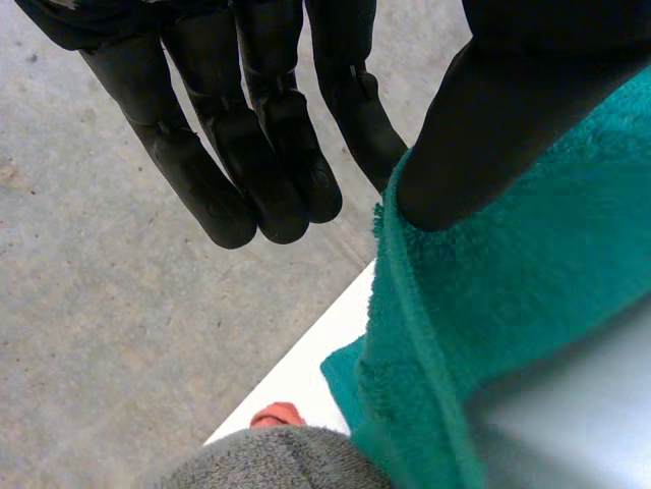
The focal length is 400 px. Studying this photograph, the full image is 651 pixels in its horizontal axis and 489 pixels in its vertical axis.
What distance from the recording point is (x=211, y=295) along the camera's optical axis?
21.49 inches

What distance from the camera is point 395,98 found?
63.6 centimetres

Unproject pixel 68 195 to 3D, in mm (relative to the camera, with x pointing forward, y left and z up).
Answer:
(486, 316, 65)

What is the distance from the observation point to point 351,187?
2.009ft

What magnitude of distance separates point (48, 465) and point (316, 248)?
0.437 metres

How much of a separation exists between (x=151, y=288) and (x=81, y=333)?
9.7 centimetres

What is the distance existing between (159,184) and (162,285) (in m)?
0.132

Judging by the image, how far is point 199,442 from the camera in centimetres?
54.6

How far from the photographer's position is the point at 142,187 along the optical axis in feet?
1.684

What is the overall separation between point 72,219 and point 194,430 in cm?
31.9

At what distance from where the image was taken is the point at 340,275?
1.994ft

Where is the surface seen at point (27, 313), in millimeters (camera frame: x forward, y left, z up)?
(476, 359, -79)

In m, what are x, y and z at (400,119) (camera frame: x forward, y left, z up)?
(0.639, -0.118, 0.205)

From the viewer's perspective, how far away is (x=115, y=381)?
51.0 cm

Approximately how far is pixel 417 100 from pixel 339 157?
0.172 m

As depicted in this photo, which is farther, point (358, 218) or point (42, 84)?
point (358, 218)

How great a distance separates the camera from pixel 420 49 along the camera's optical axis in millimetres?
650

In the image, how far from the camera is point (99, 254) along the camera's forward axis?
1.637ft

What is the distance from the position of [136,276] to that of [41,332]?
0.126 metres
